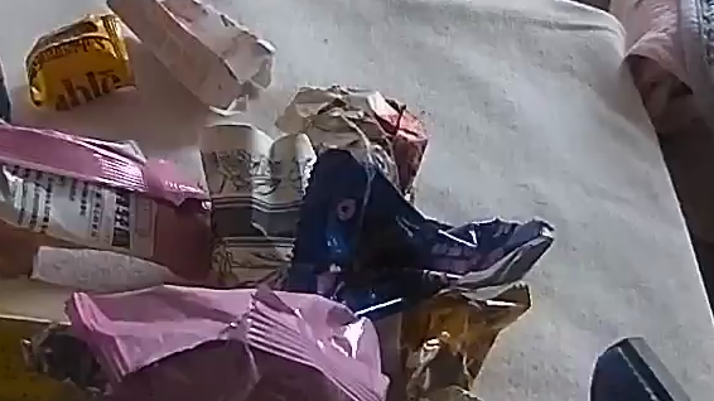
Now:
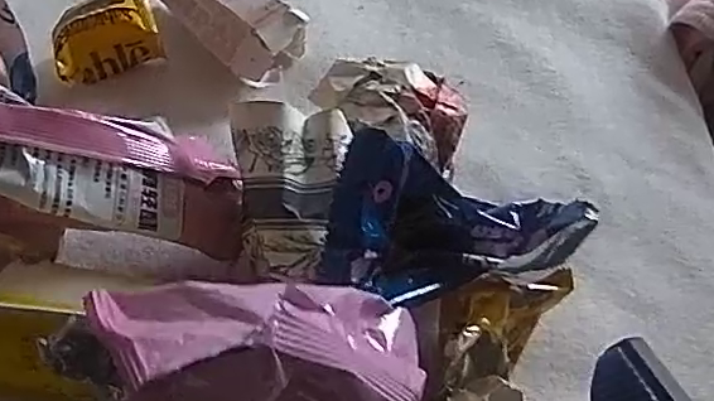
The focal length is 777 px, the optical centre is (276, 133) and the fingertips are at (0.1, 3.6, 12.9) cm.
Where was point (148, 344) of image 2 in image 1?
[129, 341]
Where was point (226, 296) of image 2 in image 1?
[202, 299]
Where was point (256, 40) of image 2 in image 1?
[224, 70]
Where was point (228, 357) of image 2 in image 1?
[206, 350]
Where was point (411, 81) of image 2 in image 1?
[374, 108]
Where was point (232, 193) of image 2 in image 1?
[201, 214]
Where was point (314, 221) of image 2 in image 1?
[281, 239]
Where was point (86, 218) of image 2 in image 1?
[61, 235]
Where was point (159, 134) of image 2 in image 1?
[132, 156]
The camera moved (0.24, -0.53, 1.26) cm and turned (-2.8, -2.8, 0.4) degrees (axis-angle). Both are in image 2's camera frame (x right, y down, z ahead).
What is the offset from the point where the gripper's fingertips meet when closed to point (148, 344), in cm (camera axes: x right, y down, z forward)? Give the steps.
Match in image 1: (129, 341)
Lens distortion: small
Without the rotation = (129, 341) rotated by (2.8, 2.8, -0.4) degrees = (171, 300)
Parallax in y = 300 - 344 = -44 px
Pixels from centre = 300 - 133 = 167 px
Depth = (focal length * move down - pixels from centre * move ahead) / parallax = (777 * (-0.53) - 167 * 1.26) / (-44) = (-411.81 - 210.42) / (-44) = -622.23 / (-44) = 14.1 cm
Right of the camera: about -2.4 cm
Down from the camera: about 4.0 cm
Offset = (right, down, depth) - fingertips = (-2.4, 4.0, 14.1) - (0.1, 3.6, 12.9) = (-2.5, 0.4, 1.2) cm
If I closed now, would that point be between the fingertips? maybe
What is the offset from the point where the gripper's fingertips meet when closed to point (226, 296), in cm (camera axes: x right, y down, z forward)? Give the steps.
Match in image 1: (202, 299)
Lens distortion: small
Without the rotation = (202, 299) rotated by (2.8, 2.8, -0.4) degrees = (242, 260)
Parallax in y = 260 - 296 = -36 px
Pixels from centre = 260 - 133 = 127 px
Depth = (focal length * move down - pixels from centre * move ahead) / parallax = (777 * (-0.53) - 127 * 1.26) / (-36) = (-411.81 - 160.02) / (-36) = -571.83 / (-36) = 15.9 cm
Right of the camera = (x - centre x) * depth / focal length = (226 - 276) * 15.9 / 777 = -1.0 cm
Down from the camera = (y - centre y) * depth / focal length = (296 - 133) * 15.9 / 777 = 3.3 cm
Offset = (right, down, depth) - fingertips = (-1.0, 3.3, 15.9) - (0.1, 3.6, 12.9) = (-1.1, -0.3, 3.0) cm
If I closed now, would that point be between the fingertips? no
